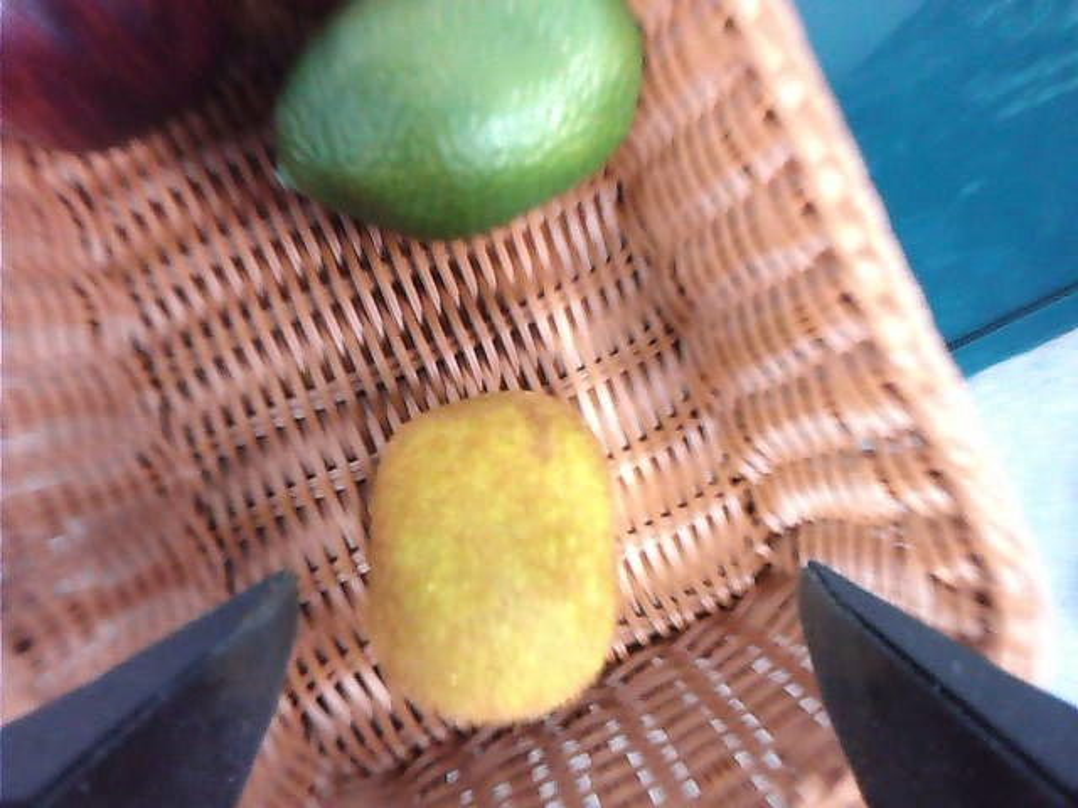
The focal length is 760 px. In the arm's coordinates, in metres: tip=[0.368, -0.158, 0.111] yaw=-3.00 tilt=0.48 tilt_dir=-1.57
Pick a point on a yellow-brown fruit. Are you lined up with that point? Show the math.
Yellow-brown fruit: at (492, 552)
Where the gripper would land: (546, 571)
Offset right in the picture ~ -0.012 m
Offset up in the picture ~ 0.004 m
Picture right, in the arm's axes = (cos(yaw), sin(yaw)) = (cos(-3.00), sin(-3.00)) = (-0.990, -0.141)
Picture up, in the arm's axes = (-sin(yaw), cos(yaw)) = (0.141, -0.990)
Move = offset right * picture right + offset up * picture up = -0.012 * (-0.990, -0.141) + 0.004 * (0.141, -0.990) = (0.012, -0.002) m
Target = tip + move = (0.368, -0.158) + (0.012, -0.002) = (0.380, -0.160) m
Length of the move = sqrt(0.012**2 + (-0.002)**2) = 0.012 m
Lined up (within 0.02 m)? 0.012 < 0.02, so yes
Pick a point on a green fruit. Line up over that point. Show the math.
Green fruit: at (458, 110)
Where the gripper would land: (546, 571)
Offset right in the picture ~ -0.018 m
Offset up in the picture ~ 0.091 m
Picture right, in the arm's axes = (cos(yaw), sin(yaw)) = (cos(-3.00), sin(-3.00)) = (-0.990, -0.141)
Picture up, in the arm's axes = (-sin(yaw), cos(yaw)) = (0.141, -0.990)
Move = offset right * picture right + offset up * picture up = -0.018 * (-0.990, -0.141) + 0.091 * (0.141, -0.990) = (0.031, -0.088) m
Target = tip + move = (0.368, -0.158) + (0.031, -0.088) = (0.399, -0.246) m
Length of the move = sqrt(0.031**2 + (-0.088)**2) = 0.093 m
Lined up already (within 0.02 m)? 0.093 >= 0.02, so no
